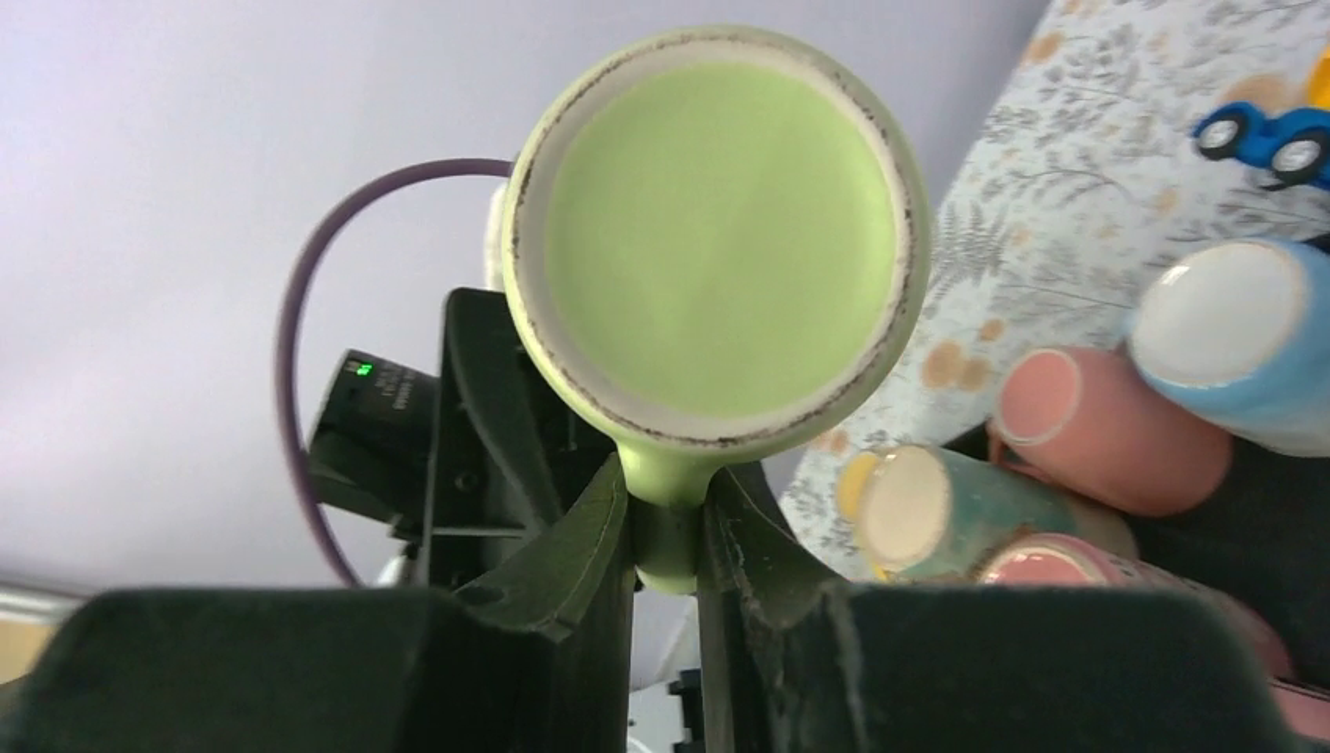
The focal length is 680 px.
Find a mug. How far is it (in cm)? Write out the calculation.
Pixel: (712, 226)
Edge pixels: (569, 404), (863, 84)
Apparent size = √((863 - 569)² + (404 - 84)²) = 435 px
Real size ≈ 5.7 cm
Distance from the camera = focal length × real size / apparent size = 680 × 5.7 / 435 = 8.9 cm
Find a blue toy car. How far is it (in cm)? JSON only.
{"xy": [1282, 145], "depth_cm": 33.9}
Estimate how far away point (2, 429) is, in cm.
61.3
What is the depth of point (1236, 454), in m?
0.360
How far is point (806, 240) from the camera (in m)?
0.088
